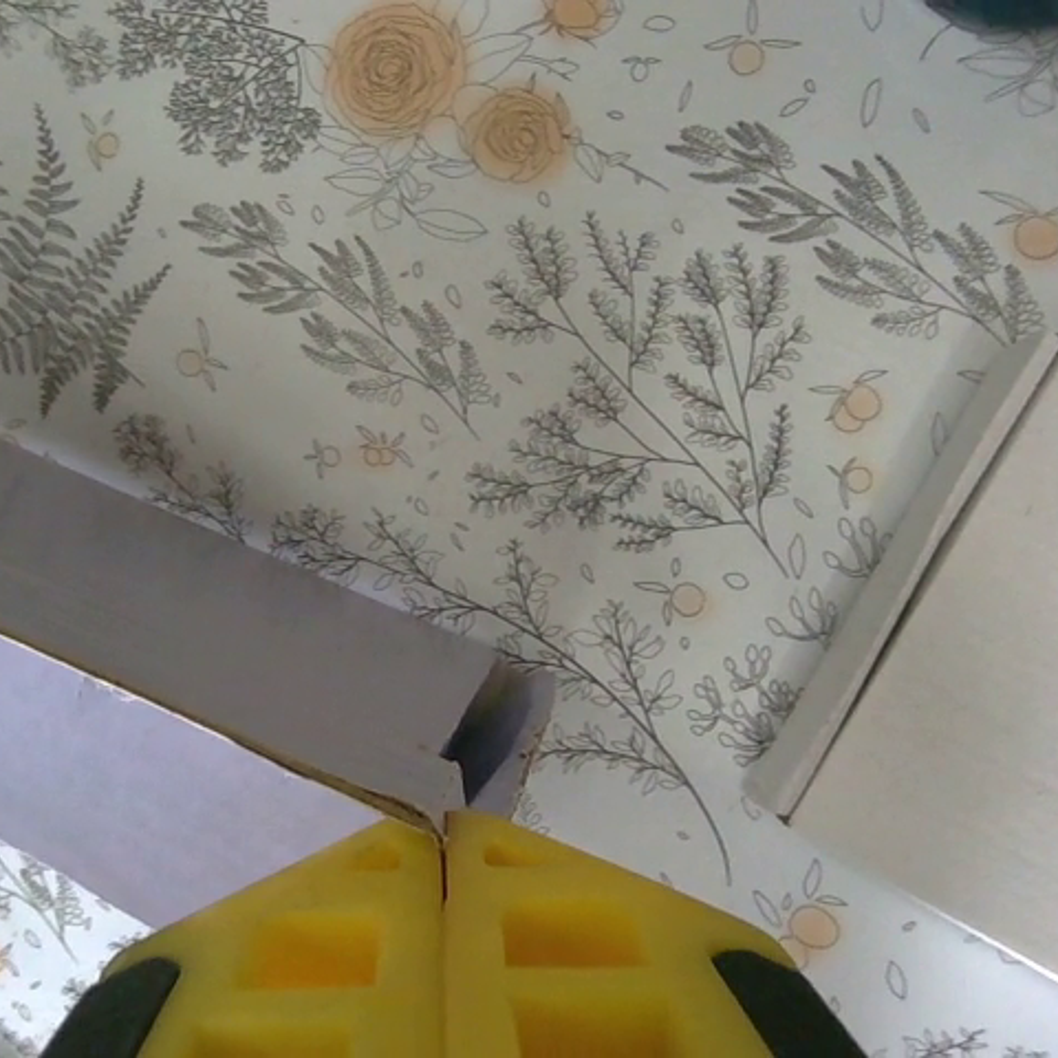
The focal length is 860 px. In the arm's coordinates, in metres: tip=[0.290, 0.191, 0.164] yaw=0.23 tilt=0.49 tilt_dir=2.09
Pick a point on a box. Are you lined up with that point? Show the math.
Box: pixel (951, 750)
Going straight down, the gripper lands at: (516, 675)
Error right in the image ≈ 0.100 m
Error up in the image ≈ -0.014 m
Image right, in the arm's axes = (cos(yaw), sin(yaw)) = (cos(0.23), sin(0.23)) = (0.974, 0.228)
Image up, in the arm's axes = (-sin(yaw), cos(yaw)) = (-0.228, 0.974)
Move = error right × image right + error up × image up = 0.100 × (0.974, 0.228) + (-0.014) × (-0.228, 0.974) = (0.101, 0.009) m
Target = tip + move = (0.290, 0.191) + (0.101, 0.009) = (0.391, 0.200) m
Distance to move = √(0.101² + 0.009²) = 0.101 m
Lined up (within 0.02 m)? 0.101 ≥ 0.02, so no
